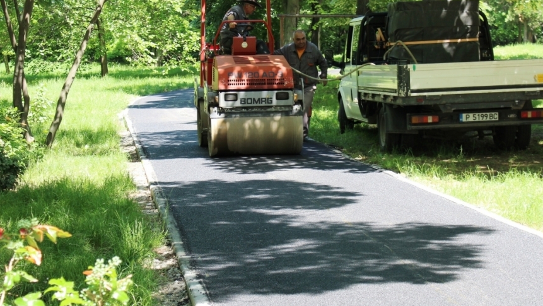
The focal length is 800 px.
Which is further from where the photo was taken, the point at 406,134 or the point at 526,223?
the point at 406,134

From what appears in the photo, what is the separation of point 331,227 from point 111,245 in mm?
2227

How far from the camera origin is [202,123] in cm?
1458

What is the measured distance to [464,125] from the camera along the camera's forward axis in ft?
41.0

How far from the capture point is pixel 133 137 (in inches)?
671

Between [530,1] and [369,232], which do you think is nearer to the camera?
[369,232]

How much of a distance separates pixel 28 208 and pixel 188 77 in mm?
36454

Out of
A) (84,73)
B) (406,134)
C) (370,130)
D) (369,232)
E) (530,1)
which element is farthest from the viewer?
(84,73)

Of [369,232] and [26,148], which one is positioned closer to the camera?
[369,232]

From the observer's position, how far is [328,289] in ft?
19.5

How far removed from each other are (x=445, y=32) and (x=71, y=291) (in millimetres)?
12821

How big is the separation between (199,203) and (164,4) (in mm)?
29716

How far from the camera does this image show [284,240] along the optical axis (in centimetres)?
757

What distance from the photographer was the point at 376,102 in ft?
48.1

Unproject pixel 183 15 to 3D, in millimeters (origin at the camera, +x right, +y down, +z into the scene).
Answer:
(-5176, -8119, 47407)

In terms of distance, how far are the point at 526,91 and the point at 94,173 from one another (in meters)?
6.69

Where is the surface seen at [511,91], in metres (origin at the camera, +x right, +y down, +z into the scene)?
(3.72, -0.95, 12.45)

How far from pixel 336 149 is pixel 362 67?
62.0 inches

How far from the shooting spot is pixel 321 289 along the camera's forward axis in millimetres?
5959

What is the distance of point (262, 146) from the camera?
13.1 metres

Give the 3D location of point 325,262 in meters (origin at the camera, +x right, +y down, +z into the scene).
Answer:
(0.46, 0.92, 6.75)

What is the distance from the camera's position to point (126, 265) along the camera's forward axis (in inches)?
259

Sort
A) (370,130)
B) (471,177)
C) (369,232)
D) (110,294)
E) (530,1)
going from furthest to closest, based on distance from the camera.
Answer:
1. (530,1)
2. (370,130)
3. (471,177)
4. (369,232)
5. (110,294)
